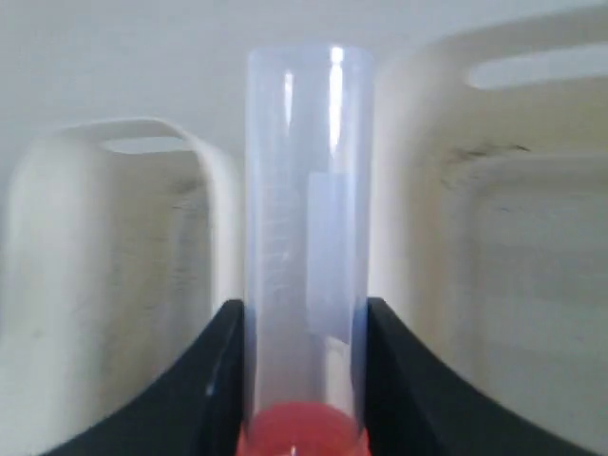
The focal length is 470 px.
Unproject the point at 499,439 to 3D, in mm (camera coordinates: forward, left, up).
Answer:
(62, -26, -30)

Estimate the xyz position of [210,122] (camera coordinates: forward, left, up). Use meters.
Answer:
(0.427, 0.084, 0.080)

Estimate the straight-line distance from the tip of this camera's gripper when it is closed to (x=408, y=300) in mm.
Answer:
200

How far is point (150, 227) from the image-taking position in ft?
1.35

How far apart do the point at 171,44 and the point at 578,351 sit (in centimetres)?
42.2

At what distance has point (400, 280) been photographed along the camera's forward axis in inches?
11.40

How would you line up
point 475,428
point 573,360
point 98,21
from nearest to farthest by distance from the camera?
point 475,428 < point 573,360 < point 98,21

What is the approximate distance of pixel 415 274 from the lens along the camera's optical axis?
1.029 feet

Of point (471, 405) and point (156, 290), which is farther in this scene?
point (156, 290)

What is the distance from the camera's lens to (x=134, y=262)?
401mm

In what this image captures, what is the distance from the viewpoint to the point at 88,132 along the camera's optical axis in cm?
33.6

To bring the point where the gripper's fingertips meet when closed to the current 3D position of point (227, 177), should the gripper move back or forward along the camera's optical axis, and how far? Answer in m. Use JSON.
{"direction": "forward", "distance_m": 0.140}

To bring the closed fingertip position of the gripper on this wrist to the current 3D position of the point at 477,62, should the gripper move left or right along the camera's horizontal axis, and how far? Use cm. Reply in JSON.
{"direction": "right", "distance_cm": 7.8}

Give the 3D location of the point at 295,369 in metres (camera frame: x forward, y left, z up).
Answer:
(0.096, 0.001, -0.032)

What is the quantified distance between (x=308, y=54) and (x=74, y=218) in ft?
1.00

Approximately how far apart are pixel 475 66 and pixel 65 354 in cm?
33.2

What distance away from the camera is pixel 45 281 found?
33.7 centimetres

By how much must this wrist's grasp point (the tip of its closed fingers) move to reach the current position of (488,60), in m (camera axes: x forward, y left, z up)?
(0.086, -0.082, 0.097)

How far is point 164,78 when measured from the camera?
46.1 centimetres

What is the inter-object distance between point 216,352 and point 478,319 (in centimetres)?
25.2

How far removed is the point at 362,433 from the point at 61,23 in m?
0.60

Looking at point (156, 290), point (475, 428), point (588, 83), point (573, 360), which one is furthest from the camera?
point (156, 290)

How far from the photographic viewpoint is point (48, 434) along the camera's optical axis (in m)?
0.33

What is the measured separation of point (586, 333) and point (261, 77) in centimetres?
26.1

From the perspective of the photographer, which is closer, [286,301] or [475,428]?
[475,428]

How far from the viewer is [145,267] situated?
1.349ft

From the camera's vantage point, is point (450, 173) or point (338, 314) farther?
point (450, 173)
